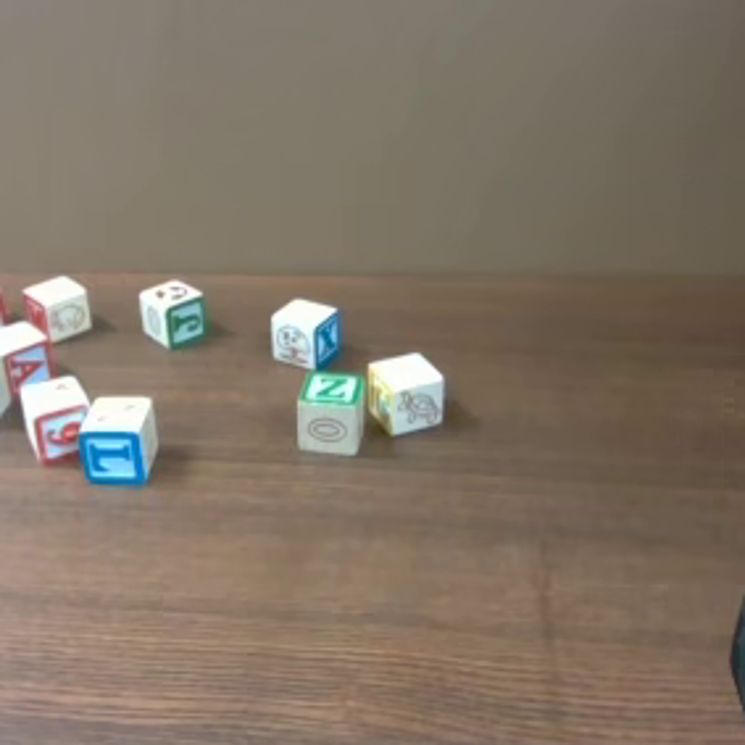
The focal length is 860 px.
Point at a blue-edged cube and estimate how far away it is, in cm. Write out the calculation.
Pixel: (117, 430)
Opposite edges: (118, 398), (118, 483)
Size in the image = 483 - 398 = 85 px
Actual size ≈ 4.1 cm
Depth = focal length · actual size / size in the image = 860 · 4.1 / 85 = 41.5 cm
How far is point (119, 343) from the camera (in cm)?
55.0
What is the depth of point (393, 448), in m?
0.440
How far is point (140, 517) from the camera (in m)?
0.395
